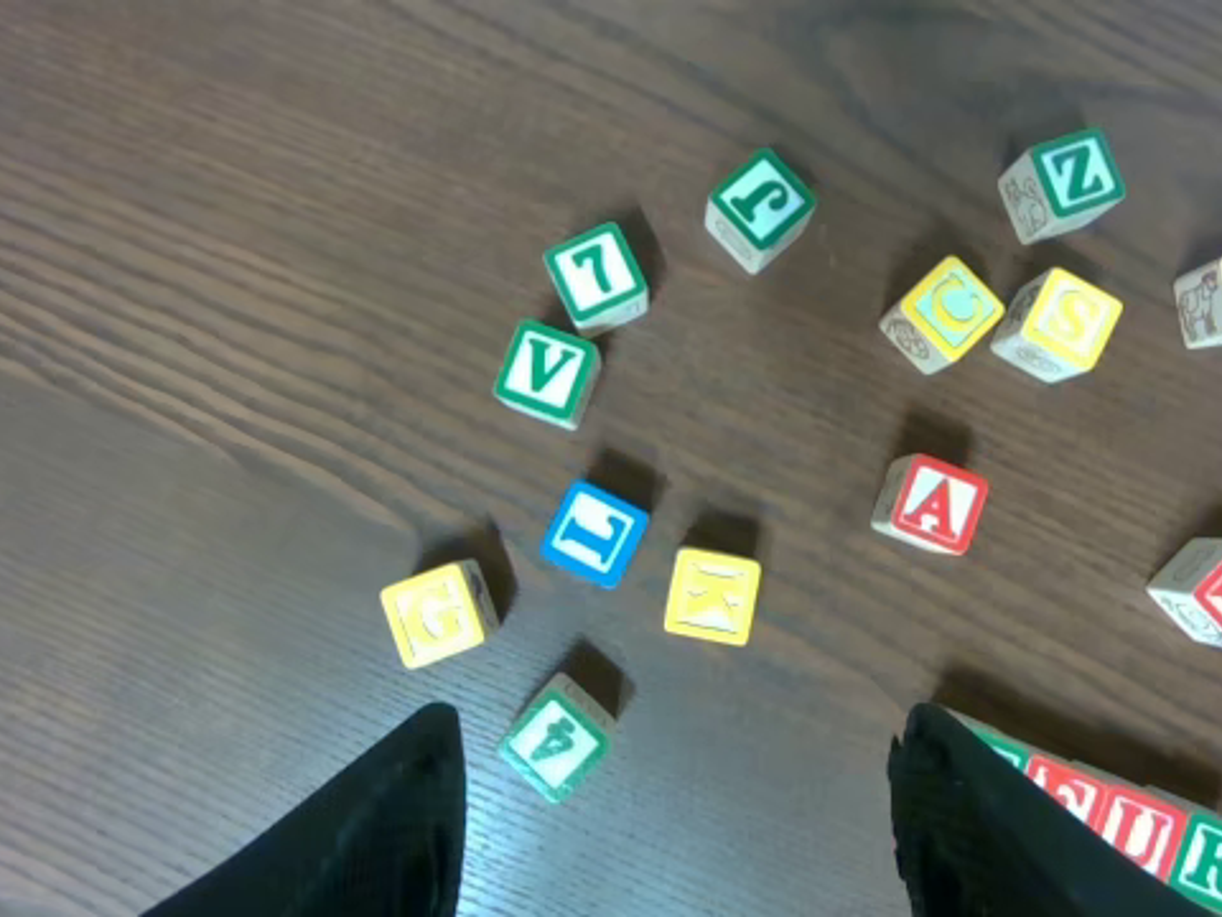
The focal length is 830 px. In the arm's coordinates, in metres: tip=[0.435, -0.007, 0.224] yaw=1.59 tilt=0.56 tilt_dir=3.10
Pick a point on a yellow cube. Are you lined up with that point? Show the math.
Yellow cube: at (714, 576)
Spot straight below the gripper: (645, 604)
Offset right in the image ≈ 0.024 m
Offset up in the image ≈ 0.013 m
Image right, in the arm's axes = (cos(yaw), sin(yaw)) = (cos(1.59), sin(1.59)) = (-0.019, 1.000)
Image up, in the arm's axes = (-sin(yaw), cos(yaw)) = (-1.000, -0.019)
Move = offset right × image right + offset up × image up = 0.024 × (-0.019, 1.000) + 0.013 × (-1.000, -0.019) = (-0.013, 0.024) m
Goal = tip + move = (0.435, -0.007) + (-0.013, 0.024) = (0.422, 0.017) m
Distance to move = √((-0.013)² + 0.024²) = 0.027 m
Lined up (within 0.02 m)? 0.027 ≥ 0.02, so no
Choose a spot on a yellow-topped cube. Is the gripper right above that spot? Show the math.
Yellow-topped cube: at (940, 319)
Spot straight below the gripper: (645, 604)
Offset right in the image ≈ 0.107 m
Offset up in the image ≈ 0.106 m
Image right, in the arm's axes = (cos(yaw), sin(yaw)) = (cos(1.59), sin(1.59)) = (-0.019, 1.000)
Image up, in the arm's axes = (-sin(yaw), cos(yaw)) = (-1.000, -0.019)
Move = offset right × image right + offset up × image up = 0.107 × (-0.019, 1.000) + 0.106 × (-1.000, -0.019) = (-0.108, 0.105) m
Goal = tip + move = (0.435, -0.007) + (-0.108, 0.105) = (0.327, 0.098) m
Distance to move = √((-0.108)² + 0.105²) = 0.151 m
Lined up (within 0.02 m)? 0.151 ≥ 0.02, so no
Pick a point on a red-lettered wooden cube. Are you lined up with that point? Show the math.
Red-lettered wooden cube: at (930, 500)
Spot straight below the gripper: (645, 604)
Offset right in the image ≈ 0.103 m
Offset up in the image ≈ 0.040 m
Image right, in the arm's axes = (cos(yaw), sin(yaw)) = (cos(1.59), sin(1.59)) = (-0.019, 1.000)
Image up, in the arm's axes = (-sin(yaw), cos(yaw)) = (-1.000, -0.019)
Move = offset right × image right + offset up × image up = 0.103 × (-0.019, 1.000) + 0.040 × (-1.000, -0.019) = (-0.042, 0.102) m
Goal = tip + move = (0.435, -0.007) + (-0.042, 0.102) = (0.393, 0.095) m
Distance to move = √((-0.042)² + 0.102²) = 0.110 m
Lined up (within 0.02 m)? 0.110 ≥ 0.02, so no
